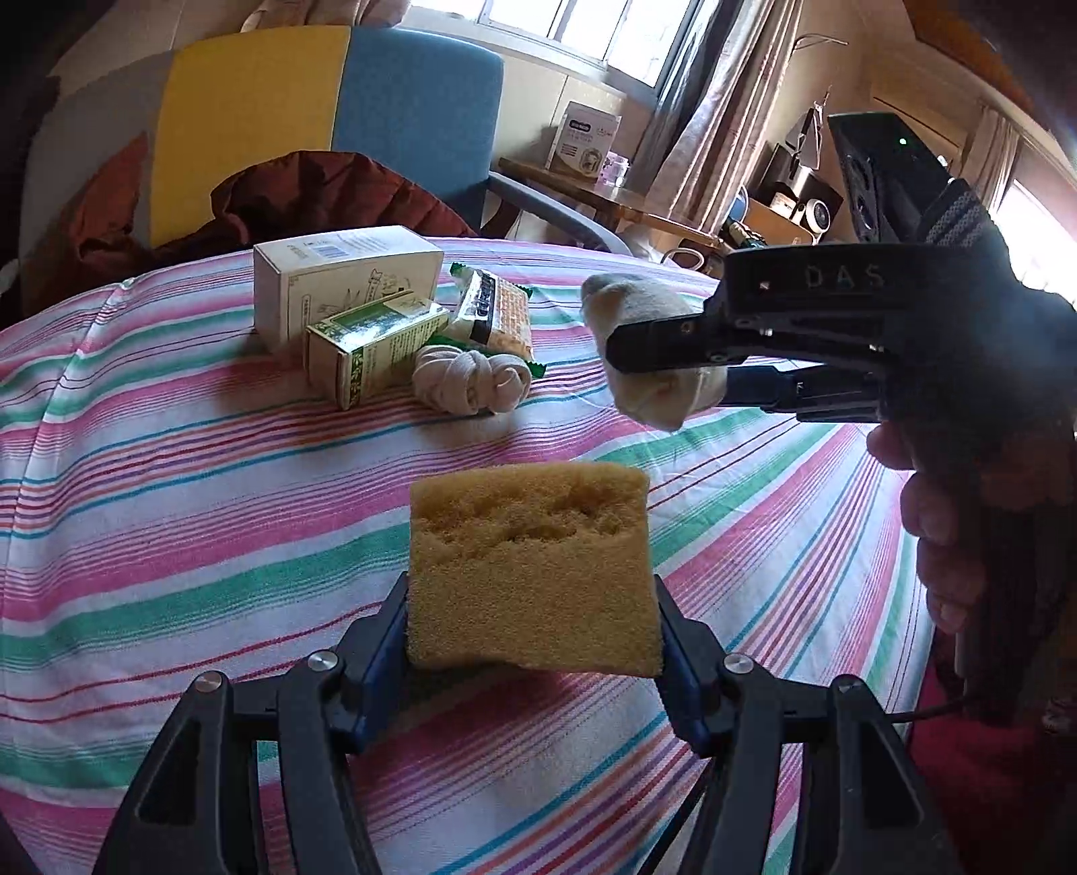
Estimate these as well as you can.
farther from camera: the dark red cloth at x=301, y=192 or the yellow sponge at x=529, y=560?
dark red cloth
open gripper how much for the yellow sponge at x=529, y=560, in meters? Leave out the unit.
0.060
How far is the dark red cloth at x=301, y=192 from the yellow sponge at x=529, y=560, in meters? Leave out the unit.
0.518
